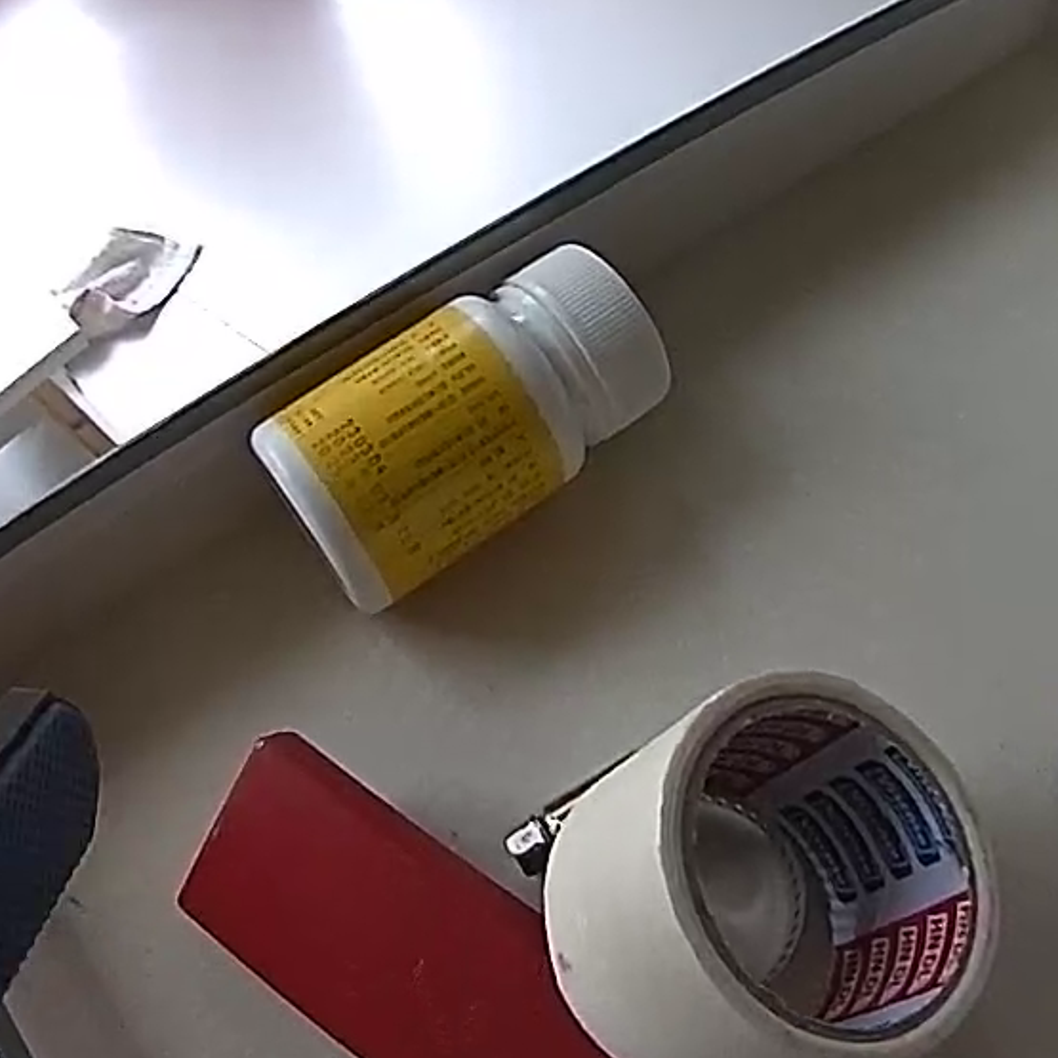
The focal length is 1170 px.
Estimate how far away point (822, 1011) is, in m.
0.14
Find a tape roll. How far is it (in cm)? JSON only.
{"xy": [767, 902], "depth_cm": 15.6}
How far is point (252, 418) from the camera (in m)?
0.18
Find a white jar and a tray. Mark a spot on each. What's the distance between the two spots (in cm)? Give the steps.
White jar: pixel (460, 420), depth ≈ 17.3 cm
Tray: pixel (969, 437), depth ≈ 20.4 cm
Difference across the image ≈ 8.8 cm
Depth difference = 20.4 - 17.3 = 3.1 cm
Straight-line distance = √(difference across the image² + depth difference²) = √(8.8² + 3.1²) = 9.3 cm
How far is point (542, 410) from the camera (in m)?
0.18
